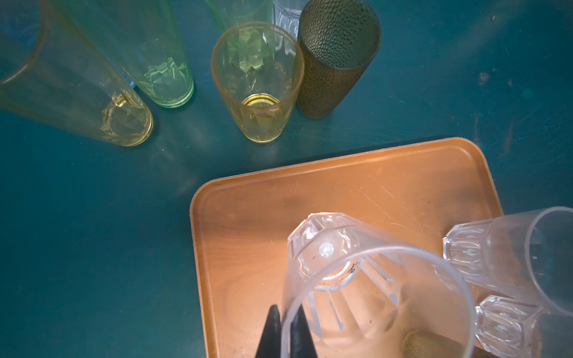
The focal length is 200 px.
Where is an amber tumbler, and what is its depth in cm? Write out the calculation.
Pixel: (339, 25)
Opposite edges: (304, 58), (372, 59)
Apparent size = √((372 - 304)² + (59 - 58)²) = 68 px
Real size ≈ 5.9 cm
Depth = focal length × real size / apparent size = 200 × 5.9 / 68 = 17.4 cm
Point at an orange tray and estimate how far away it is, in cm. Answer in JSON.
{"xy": [414, 189], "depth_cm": 26.2}
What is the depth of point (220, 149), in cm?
25.7
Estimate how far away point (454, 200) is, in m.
0.263
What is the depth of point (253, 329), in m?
0.225
